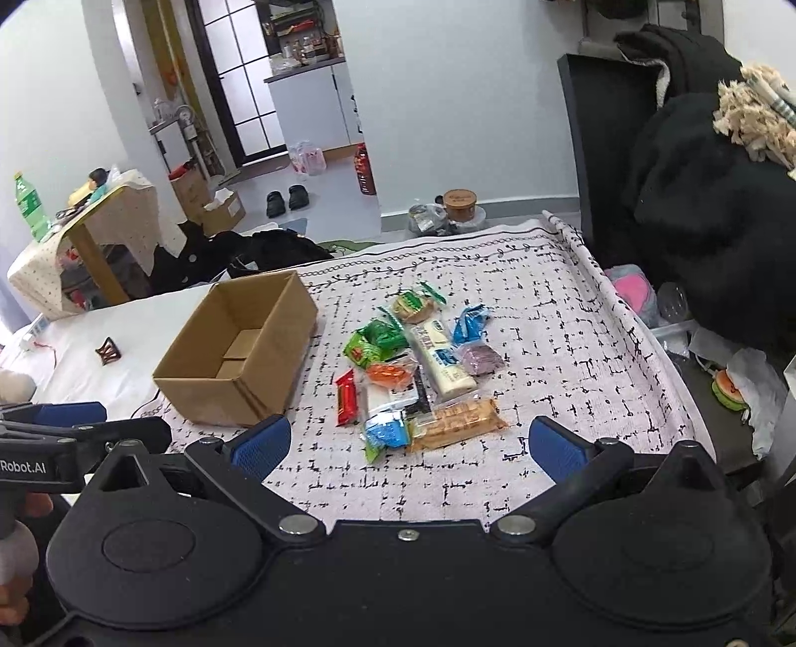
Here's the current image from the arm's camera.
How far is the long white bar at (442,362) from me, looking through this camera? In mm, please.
Estimated at 411 millimetres.

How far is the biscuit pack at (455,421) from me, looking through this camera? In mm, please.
Estimated at 350 millimetres.

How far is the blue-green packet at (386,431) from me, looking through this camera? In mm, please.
Estimated at 345 millimetres.

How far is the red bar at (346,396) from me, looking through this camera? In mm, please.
Estimated at 409 millimetres.

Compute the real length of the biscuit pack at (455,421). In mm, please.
I make the biscuit pack at (455,421) about 90 millimetres.

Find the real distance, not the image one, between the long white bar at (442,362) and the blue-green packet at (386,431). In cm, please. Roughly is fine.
About 11 centimetres, straight-line.

